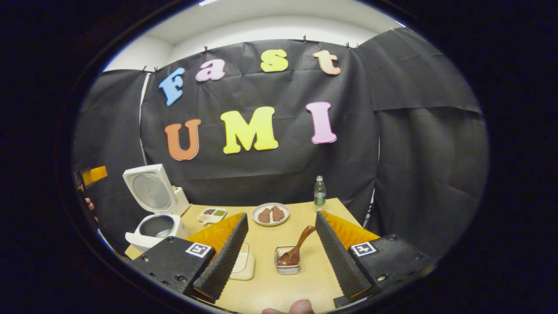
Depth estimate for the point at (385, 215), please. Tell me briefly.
The point at (385, 215) has a depth from the camera of 29.7 inches.
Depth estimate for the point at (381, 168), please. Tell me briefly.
The point at (381, 168) has a depth from the camera of 33.5 inches.
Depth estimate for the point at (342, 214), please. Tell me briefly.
The point at (342, 214) has a depth from the camera of 24.2 inches.
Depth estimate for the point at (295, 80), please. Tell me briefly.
The point at (295, 80) has a depth from the camera of 33.5 inches.
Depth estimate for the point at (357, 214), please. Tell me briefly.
The point at (357, 214) has a depth from the camera of 38.2 inches.
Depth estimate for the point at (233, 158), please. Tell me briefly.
The point at (233, 158) has a depth from the camera of 34.8 inches.
